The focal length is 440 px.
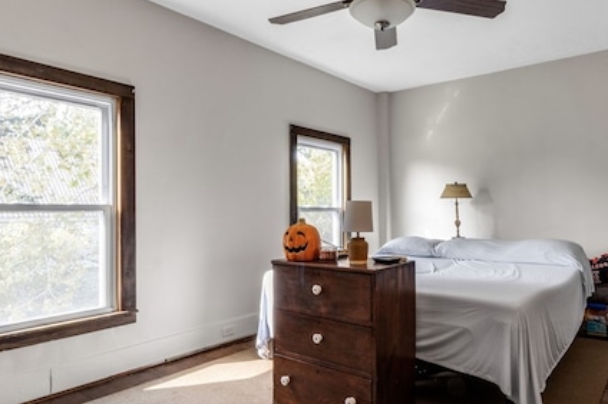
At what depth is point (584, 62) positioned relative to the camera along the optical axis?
4182 millimetres

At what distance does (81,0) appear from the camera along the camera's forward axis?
3166 mm

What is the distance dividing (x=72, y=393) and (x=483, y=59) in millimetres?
4502

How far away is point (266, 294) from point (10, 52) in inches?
85.1

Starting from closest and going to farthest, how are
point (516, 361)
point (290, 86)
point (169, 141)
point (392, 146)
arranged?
point (516, 361), point (169, 141), point (290, 86), point (392, 146)

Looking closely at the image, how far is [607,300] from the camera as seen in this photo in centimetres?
351

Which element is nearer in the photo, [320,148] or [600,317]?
[600,317]

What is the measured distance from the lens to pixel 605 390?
8.18ft

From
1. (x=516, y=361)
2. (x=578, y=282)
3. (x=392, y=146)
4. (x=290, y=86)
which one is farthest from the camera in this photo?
(x=392, y=146)

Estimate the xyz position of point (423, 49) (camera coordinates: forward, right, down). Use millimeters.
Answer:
(4200, 1164, -1467)

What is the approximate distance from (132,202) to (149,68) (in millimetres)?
1019

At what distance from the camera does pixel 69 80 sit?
10.0 ft

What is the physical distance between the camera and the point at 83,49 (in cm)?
316

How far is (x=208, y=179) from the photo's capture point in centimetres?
383

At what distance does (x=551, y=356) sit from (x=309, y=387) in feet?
4.53

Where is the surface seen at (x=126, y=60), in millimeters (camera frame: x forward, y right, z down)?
(3374, -1233, -996)

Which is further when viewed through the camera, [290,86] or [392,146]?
[392,146]

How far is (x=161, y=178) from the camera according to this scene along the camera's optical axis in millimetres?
3526

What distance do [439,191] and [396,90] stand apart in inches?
57.5

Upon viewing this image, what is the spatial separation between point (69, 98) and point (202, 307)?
180 centimetres

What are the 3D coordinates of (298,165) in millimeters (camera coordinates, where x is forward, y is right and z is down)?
(4765, -33, -384)

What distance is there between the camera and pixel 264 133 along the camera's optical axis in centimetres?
433

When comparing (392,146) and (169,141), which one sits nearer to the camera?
(169,141)
